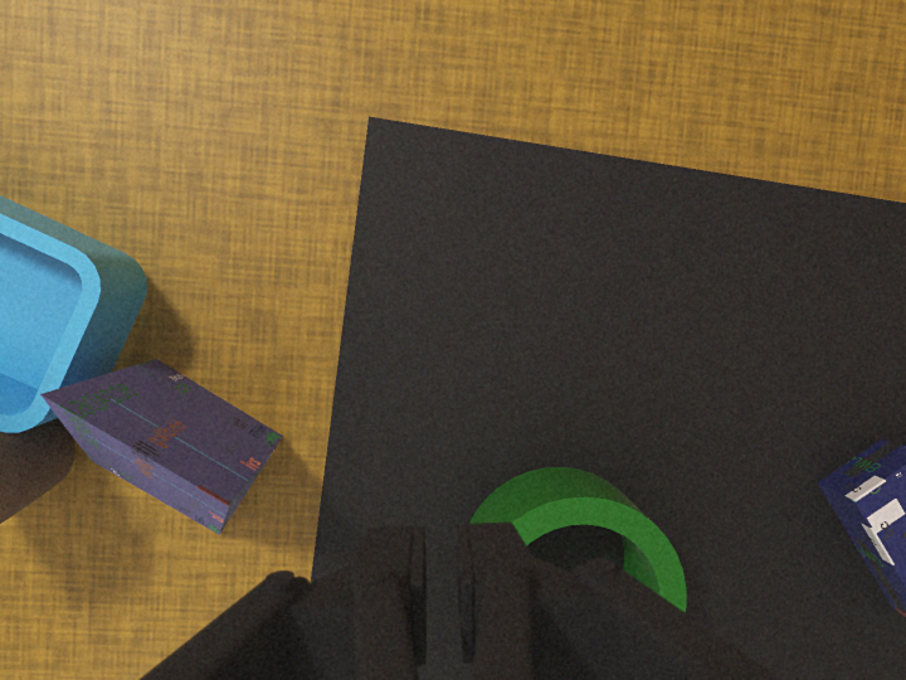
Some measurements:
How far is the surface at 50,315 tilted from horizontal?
0 deg
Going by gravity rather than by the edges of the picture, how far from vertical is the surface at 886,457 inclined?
0 deg
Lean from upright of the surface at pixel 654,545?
90 deg
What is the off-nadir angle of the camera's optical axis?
7 deg
